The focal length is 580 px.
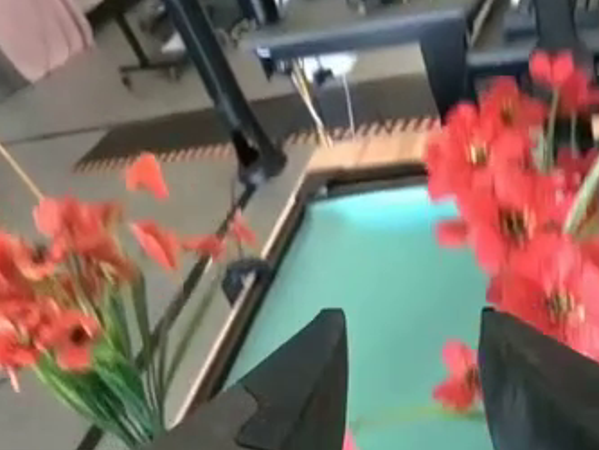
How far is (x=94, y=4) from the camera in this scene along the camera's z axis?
214.01 inches

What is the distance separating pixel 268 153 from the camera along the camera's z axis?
270.5 centimetres

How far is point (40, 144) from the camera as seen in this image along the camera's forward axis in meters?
4.032

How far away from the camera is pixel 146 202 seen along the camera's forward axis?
2.919 meters

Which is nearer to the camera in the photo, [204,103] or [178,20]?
[178,20]

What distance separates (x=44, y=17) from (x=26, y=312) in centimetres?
557.7

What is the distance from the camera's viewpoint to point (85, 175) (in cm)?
342.4

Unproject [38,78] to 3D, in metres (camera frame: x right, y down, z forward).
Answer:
(-2.247, -1.275, 5.324)

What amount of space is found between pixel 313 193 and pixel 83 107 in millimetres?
3906

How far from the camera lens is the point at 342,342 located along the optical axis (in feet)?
0.316

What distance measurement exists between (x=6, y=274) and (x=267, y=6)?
0.879 metres

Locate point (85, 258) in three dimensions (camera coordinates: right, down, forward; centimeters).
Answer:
(-12.8, 2.0, 36.6)

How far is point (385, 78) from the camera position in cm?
294.3

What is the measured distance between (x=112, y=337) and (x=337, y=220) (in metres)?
0.449

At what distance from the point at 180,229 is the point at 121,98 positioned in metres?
1.954

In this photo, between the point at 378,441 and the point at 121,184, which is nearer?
the point at 378,441

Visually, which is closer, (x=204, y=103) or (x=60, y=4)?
(x=204, y=103)

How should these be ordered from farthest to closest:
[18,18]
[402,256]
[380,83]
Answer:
[18,18] → [380,83] → [402,256]

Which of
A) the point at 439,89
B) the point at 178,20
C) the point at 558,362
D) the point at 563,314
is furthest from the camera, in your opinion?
the point at 178,20

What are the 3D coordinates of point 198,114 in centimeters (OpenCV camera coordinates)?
(-57.9, -64.8, 350.5)

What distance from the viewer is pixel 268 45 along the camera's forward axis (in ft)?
3.523

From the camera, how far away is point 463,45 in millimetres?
912

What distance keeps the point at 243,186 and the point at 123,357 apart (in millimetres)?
2326
